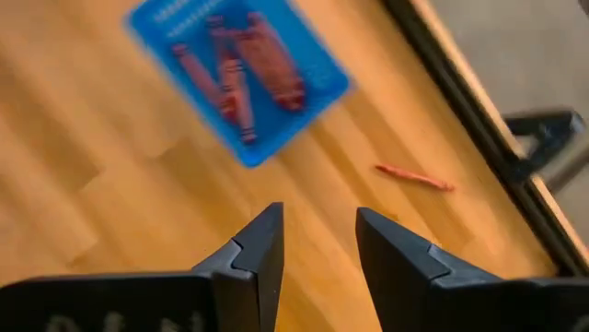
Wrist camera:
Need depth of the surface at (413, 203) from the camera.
32.2 cm.

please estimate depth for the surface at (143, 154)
28.5 cm.

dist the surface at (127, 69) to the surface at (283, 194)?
19.1 cm.

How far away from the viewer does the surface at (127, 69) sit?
28.1 cm.

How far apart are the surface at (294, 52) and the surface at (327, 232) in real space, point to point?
18.3 cm.

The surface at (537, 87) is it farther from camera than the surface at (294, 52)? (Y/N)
Y.

